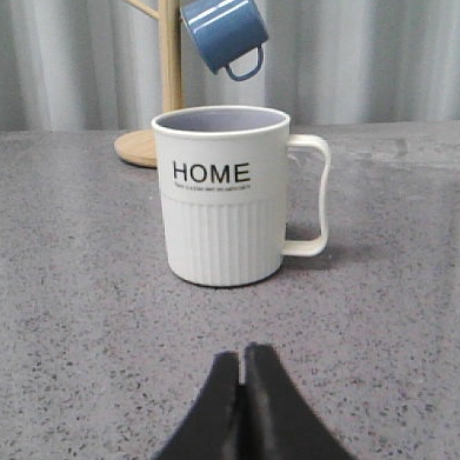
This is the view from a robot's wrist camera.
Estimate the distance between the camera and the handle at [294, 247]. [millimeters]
373 millimeters

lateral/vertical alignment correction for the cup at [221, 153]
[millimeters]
12 millimeters left, 1 millimeter up

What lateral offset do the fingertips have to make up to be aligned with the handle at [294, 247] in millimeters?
33 millimeters right

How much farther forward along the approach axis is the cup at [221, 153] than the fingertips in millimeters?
214 millimeters

